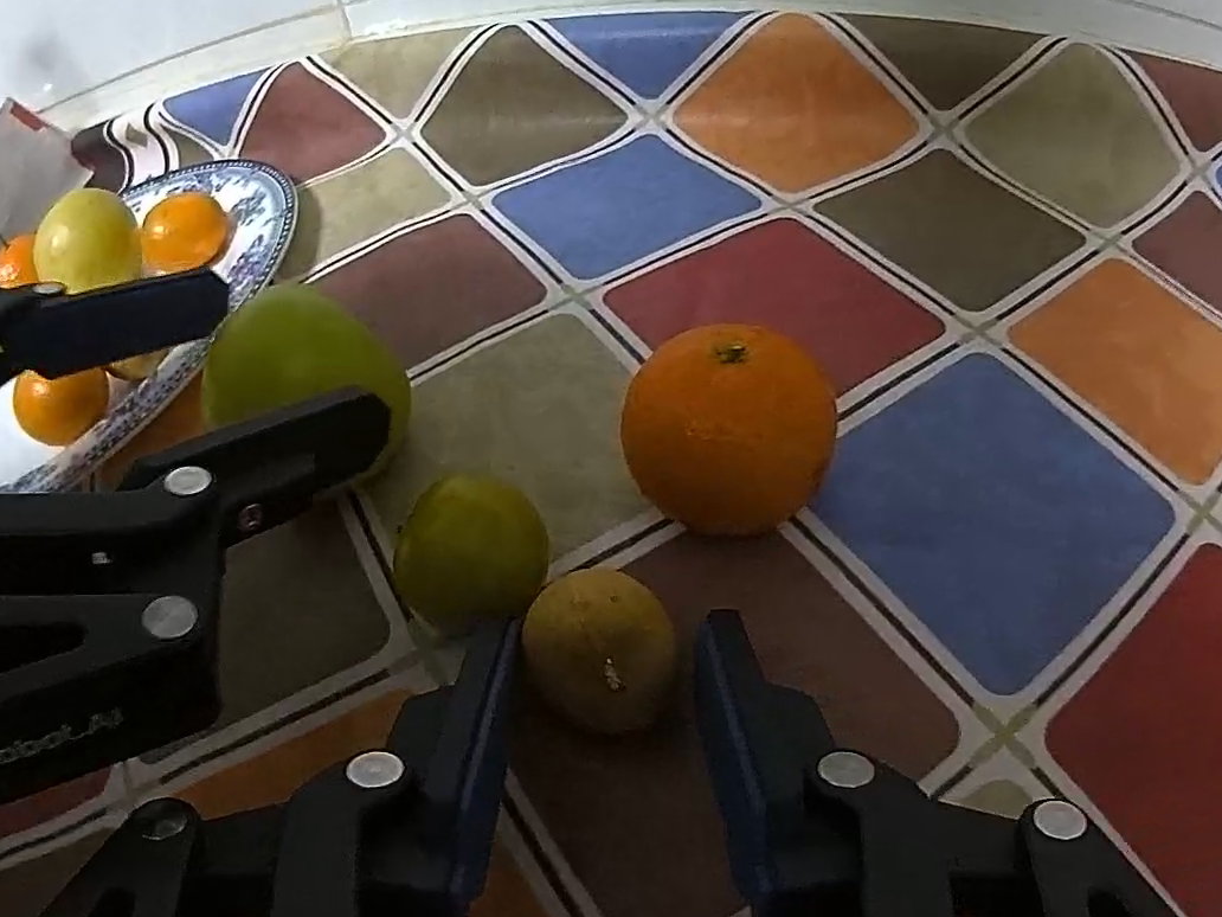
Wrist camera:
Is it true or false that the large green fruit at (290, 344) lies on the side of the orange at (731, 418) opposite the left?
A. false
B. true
A
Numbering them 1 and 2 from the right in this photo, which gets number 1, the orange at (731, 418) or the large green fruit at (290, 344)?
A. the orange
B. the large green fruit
A
